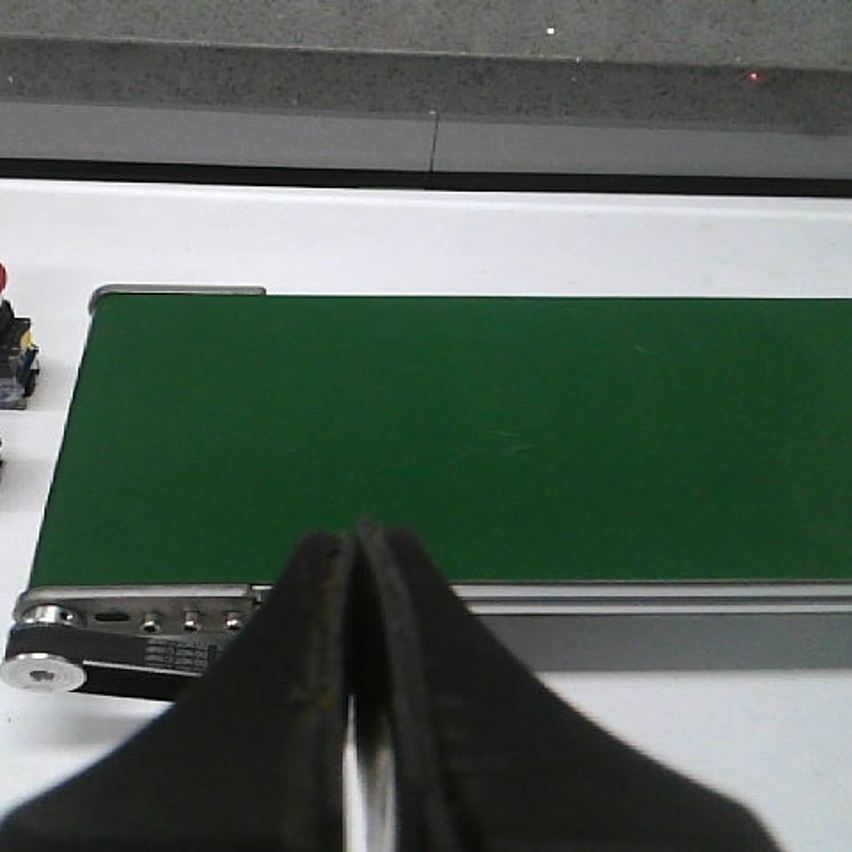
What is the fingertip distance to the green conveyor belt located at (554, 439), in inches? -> approx. 10.0 in
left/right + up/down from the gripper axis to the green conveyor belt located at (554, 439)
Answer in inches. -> right by 3.4 in / down by 2.8 in
